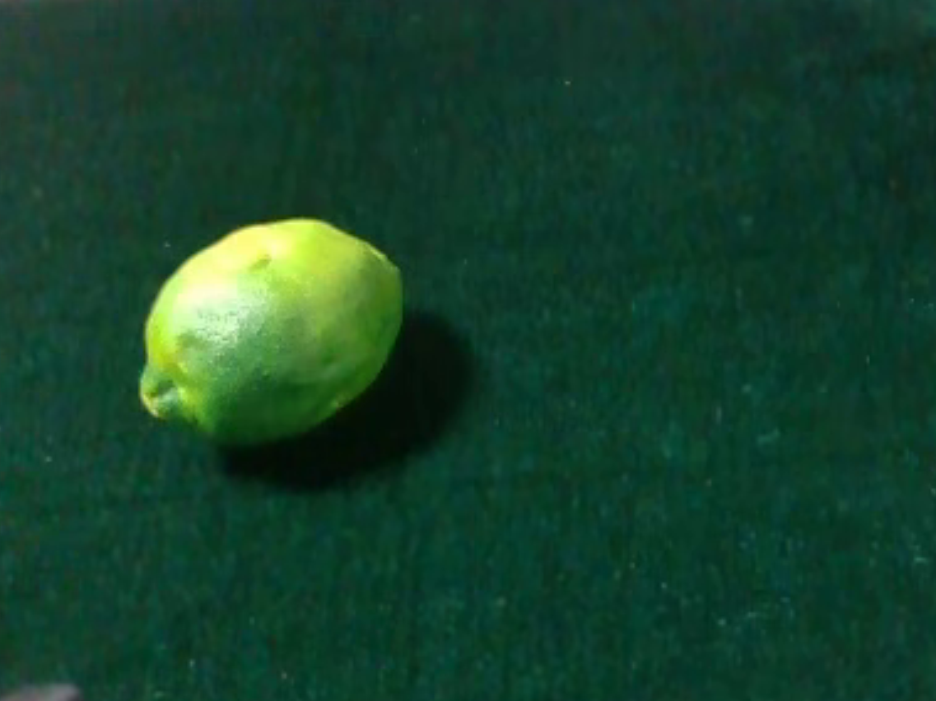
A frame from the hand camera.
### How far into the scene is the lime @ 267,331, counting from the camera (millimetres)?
449 millimetres

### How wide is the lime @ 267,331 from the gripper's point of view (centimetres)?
6.9 centimetres

